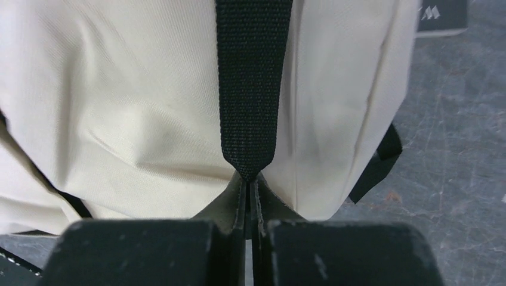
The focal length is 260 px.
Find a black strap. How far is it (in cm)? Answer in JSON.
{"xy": [252, 21], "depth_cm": 10.2}
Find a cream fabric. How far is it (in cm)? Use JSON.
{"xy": [110, 65], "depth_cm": 12.8}
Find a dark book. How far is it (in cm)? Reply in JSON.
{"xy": [443, 13], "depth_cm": 25.4}
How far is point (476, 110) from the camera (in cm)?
27.6
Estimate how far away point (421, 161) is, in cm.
27.9
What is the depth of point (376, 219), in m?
0.282
